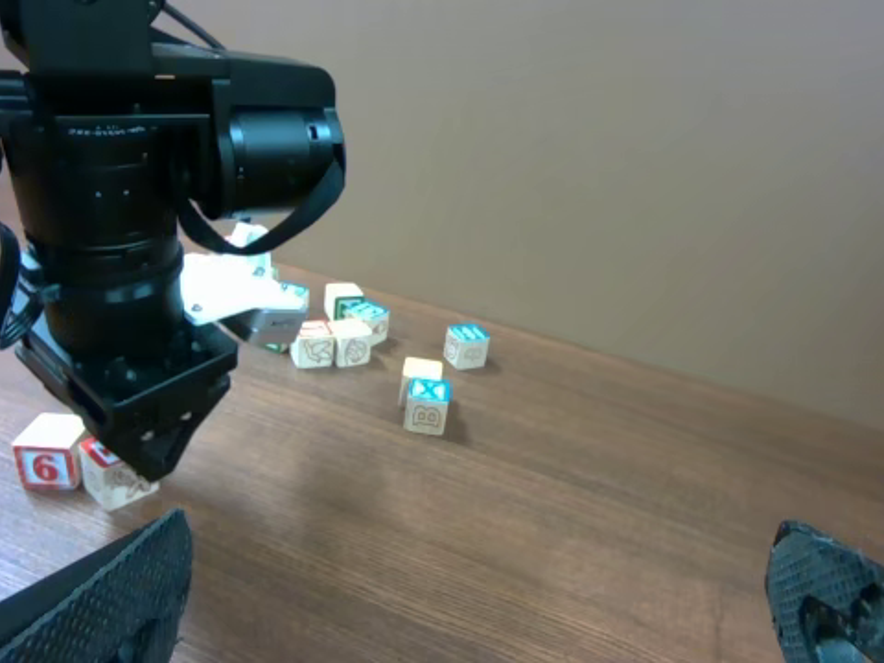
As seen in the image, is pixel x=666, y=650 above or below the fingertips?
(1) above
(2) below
(2) below
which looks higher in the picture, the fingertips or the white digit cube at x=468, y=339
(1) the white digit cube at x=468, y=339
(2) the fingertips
(1) the white digit cube at x=468, y=339
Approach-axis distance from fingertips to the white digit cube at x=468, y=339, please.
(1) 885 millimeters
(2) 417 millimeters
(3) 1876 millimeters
(2) 417 millimeters
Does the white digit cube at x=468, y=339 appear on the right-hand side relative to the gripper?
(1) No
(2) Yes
(1) No
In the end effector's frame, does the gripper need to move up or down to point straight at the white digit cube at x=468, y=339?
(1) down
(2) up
(1) down
